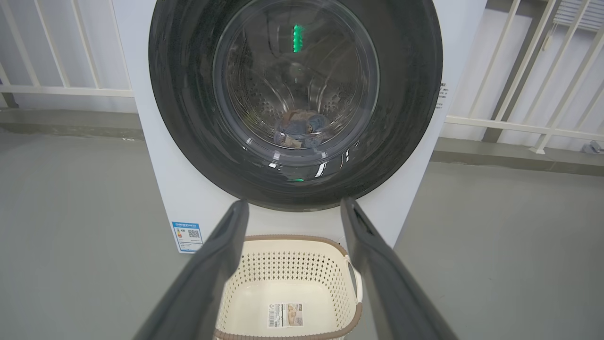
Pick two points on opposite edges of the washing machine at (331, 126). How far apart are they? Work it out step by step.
Actual size ≈ 55.0 cm
Edge pixels: (142, 126), (441, 126)
Size in pixels = 441 − 142 = 299 px
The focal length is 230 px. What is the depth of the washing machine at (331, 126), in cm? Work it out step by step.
Distance = focal length × actual size / size in pixels = 230 × 55.0 / 299 = 42.3 cm
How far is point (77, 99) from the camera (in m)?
1.197
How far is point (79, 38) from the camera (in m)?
1.011
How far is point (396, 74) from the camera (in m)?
0.358
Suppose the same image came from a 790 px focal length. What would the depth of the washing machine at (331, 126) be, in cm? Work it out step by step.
Distance = focal length × actual size / size in pixels = 790 × 55.0 / 299 = 145.3 cm
